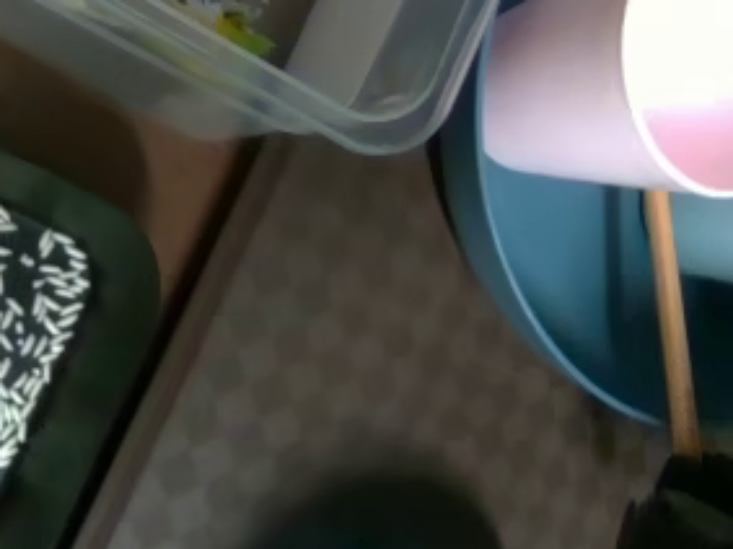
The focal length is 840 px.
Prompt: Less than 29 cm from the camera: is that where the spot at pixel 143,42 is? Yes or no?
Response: Yes.

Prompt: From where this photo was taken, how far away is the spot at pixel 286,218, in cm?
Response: 27.7

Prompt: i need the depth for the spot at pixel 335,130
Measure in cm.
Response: 18.1

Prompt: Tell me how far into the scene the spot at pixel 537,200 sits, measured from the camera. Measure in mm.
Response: 327

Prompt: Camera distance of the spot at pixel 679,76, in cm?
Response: 28.6

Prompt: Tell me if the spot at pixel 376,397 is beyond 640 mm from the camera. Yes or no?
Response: No.

